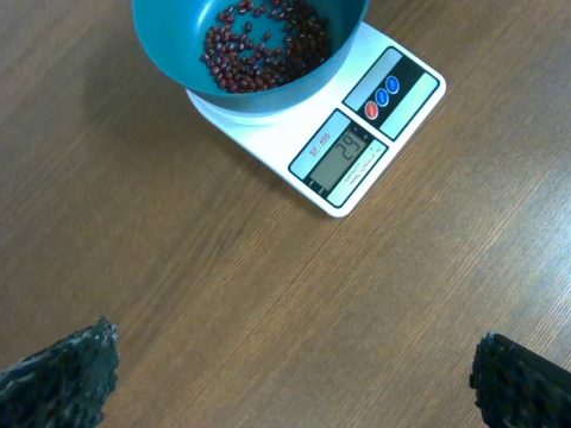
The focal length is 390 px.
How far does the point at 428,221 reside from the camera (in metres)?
0.31

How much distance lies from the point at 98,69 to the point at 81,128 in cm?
6.5

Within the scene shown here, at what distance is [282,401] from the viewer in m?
0.30

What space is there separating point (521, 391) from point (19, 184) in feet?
1.45

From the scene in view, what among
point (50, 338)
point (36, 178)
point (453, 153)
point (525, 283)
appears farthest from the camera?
point (36, 178)

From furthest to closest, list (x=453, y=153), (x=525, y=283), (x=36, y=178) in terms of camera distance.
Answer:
(x=36, y=178)
(x=453, y=153)
(x=525, y=283)

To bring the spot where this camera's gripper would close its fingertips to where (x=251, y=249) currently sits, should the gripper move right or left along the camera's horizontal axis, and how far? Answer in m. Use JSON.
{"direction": "left", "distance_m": 0.032}

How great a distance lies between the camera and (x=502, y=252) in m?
0.30

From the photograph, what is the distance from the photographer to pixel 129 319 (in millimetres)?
338

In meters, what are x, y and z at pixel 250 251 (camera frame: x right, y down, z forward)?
(-0.030, 0.032, 0.333)

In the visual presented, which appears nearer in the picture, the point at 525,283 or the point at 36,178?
the point at 525,283

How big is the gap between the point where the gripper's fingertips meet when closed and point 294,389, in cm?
23.4

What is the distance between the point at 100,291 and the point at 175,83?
0.679 feet

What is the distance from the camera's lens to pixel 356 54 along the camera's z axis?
0.33m

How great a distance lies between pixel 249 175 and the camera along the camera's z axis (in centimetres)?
34.8

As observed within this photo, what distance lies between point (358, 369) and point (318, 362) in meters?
0.03

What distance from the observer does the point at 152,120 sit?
376mm

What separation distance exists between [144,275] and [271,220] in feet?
0.40

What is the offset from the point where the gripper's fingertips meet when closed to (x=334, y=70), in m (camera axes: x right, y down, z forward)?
(0.033, -0.139, 0.185)

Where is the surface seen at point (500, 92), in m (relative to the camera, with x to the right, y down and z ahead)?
(0.187, -0.106, 0.327)

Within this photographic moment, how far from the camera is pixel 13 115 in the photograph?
40.4 cm

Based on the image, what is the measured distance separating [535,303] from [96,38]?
1.574ft

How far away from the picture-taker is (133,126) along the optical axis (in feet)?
1.24

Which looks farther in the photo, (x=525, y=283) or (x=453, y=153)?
(x=453, y=153)

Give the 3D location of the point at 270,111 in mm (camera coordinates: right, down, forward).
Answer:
(-11, -78, 294)

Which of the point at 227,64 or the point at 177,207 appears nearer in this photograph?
the point at 227,64

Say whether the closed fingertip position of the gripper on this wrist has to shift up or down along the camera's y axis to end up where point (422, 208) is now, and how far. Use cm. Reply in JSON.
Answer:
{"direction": "up", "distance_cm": 3.8}
